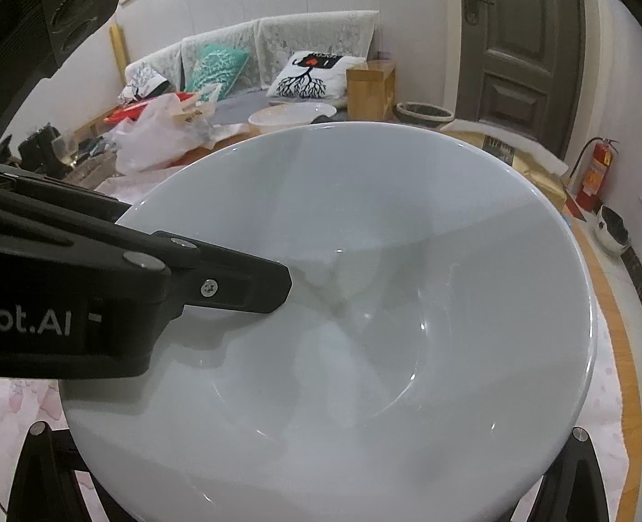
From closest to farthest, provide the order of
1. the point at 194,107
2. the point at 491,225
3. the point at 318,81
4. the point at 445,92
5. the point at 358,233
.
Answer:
the point at 491,225
the point at 358,233
the point at 194,107
the point at 318,81
the point at 445,92

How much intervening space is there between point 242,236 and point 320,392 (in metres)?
0.064

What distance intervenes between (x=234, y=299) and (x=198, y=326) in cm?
2.2

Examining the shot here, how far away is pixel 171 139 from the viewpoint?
334 mm

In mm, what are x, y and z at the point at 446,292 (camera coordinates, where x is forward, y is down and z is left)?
(95, 11, -46)

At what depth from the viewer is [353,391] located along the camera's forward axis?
0.291 ft

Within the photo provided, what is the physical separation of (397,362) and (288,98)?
4.263 feet

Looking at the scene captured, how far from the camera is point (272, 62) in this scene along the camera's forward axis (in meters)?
1.248

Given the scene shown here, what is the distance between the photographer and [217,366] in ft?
0.287

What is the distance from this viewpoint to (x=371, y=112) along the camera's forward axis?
0.823 m

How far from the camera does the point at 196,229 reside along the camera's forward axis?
0.092m

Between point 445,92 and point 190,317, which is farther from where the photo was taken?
point 445,92

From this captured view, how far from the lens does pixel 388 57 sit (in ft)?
3.888

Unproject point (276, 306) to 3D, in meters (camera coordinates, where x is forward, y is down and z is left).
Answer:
(0.102, 0.017, 0.017)

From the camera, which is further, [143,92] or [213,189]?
[143,92]

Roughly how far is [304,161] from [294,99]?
47.65 inches

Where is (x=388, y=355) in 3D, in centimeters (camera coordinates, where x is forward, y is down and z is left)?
(9.6, 3.4, -2.5)

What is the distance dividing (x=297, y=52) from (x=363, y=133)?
4.999 ft

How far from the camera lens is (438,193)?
0.295 feet

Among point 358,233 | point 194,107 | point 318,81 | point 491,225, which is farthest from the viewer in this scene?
point 318,81

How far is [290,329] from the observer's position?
103mm

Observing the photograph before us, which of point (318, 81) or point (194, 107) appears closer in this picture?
point (194, 107)

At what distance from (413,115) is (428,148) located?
1204mm
